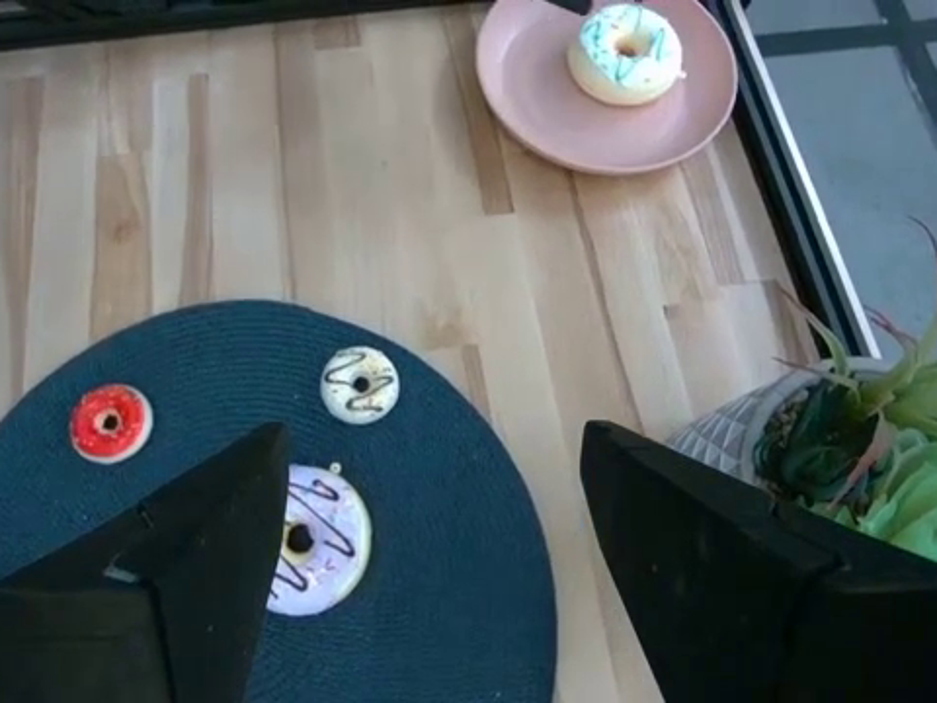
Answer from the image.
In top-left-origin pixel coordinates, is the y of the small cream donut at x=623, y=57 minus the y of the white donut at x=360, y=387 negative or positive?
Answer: negative
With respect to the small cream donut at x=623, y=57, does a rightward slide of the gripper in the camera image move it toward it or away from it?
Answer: toward it
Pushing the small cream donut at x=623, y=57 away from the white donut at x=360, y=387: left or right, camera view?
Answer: right
